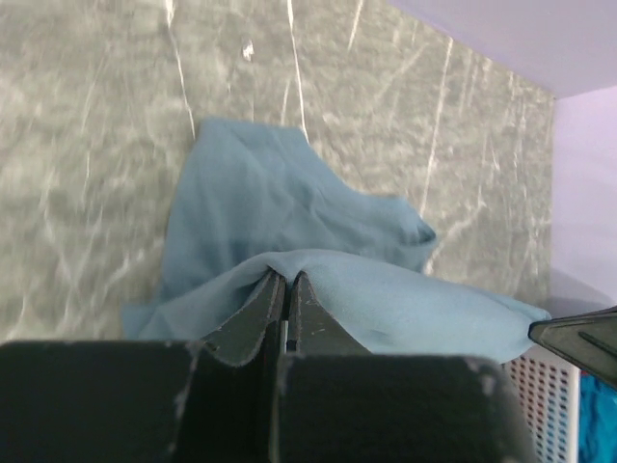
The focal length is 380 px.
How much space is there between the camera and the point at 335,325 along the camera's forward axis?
90mm

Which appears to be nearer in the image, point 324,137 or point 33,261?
point 33,261

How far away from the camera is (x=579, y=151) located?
644mm

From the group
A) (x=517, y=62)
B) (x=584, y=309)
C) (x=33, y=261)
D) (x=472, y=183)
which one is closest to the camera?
(x=33, y=261)

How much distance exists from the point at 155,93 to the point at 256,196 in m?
0.095

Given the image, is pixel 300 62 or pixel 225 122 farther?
pixel 300 62

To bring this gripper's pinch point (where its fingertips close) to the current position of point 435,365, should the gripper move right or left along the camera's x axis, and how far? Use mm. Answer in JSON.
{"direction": "right", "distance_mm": 17}

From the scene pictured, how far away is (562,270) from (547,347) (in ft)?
1.470

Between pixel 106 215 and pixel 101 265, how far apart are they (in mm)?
30

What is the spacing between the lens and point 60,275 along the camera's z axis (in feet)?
0.689

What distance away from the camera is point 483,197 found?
1.643 ft

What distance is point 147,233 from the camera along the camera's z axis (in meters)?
0.239

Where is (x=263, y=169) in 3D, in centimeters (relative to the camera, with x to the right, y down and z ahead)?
(-3.3, -4.9, 28.7)

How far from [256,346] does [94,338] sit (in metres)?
0.190

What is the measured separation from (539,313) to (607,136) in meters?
0.478

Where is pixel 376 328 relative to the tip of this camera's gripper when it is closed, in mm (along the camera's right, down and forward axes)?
(39, 28, 32)

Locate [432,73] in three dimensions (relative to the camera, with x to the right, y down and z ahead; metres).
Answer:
(0.141, -0.180, 0.421)

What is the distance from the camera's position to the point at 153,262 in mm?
241

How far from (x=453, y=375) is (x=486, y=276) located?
53.6 centimetres

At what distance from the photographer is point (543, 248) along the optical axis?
2.083 feet

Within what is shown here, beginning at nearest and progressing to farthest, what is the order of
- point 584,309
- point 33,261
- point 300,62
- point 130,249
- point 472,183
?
point 33,261
point 130,249
point 300,62
point 472,183
point 584,309

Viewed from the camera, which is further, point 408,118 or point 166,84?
point 408,118

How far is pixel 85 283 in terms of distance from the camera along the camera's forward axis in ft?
0.713

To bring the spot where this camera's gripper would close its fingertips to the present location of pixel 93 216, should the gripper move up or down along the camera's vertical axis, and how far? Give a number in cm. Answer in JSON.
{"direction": "up", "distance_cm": 2.8}

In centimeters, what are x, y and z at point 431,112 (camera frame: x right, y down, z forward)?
(14.0, -13.7, 42.2)

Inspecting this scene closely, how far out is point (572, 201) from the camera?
0.652 m

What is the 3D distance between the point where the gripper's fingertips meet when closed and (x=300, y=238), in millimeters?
155
